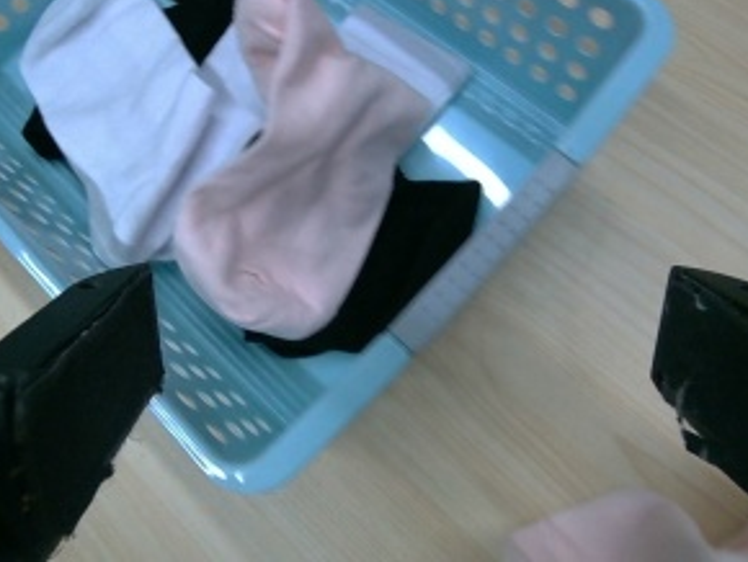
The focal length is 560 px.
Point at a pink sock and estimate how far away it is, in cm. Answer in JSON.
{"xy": [308, 186], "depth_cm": 22.1}
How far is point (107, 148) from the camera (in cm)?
27.0
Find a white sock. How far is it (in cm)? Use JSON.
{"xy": [127, 109], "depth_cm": 27.4}
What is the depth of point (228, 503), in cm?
23.7
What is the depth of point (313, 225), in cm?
23.5
